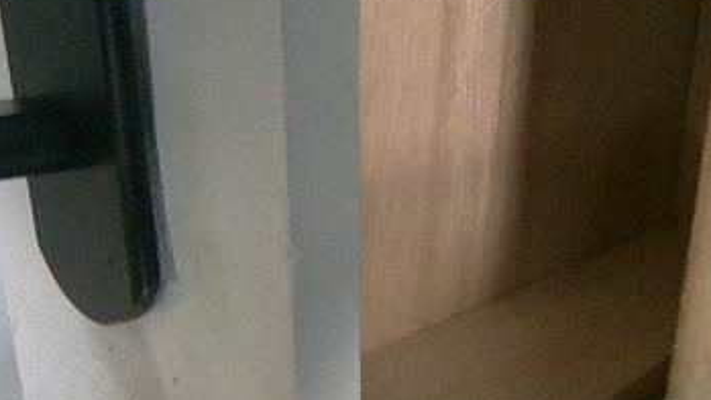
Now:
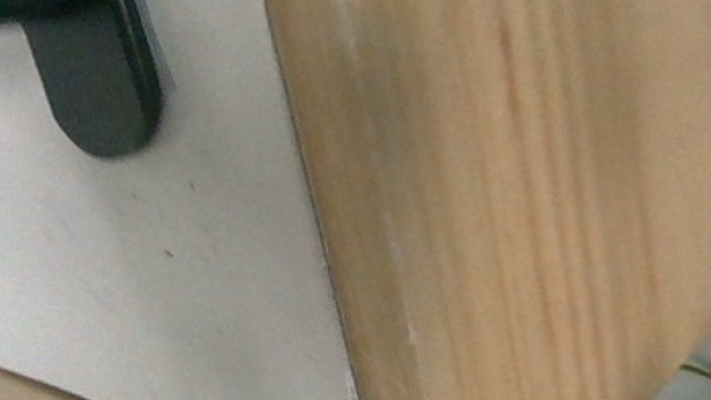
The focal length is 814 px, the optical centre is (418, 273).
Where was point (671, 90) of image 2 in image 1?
out of view
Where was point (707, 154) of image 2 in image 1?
out of view
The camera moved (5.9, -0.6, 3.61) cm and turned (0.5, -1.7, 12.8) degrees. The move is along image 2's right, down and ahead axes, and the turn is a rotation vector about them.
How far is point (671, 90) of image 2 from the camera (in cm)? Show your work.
Same point in image 1: out of view, so can't triangulate
Depth by eye: about 14.5 cm
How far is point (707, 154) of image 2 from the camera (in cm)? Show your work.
Same point in image 1: out of view, so can't triangulate
Depth by eye: about 16.1 cm
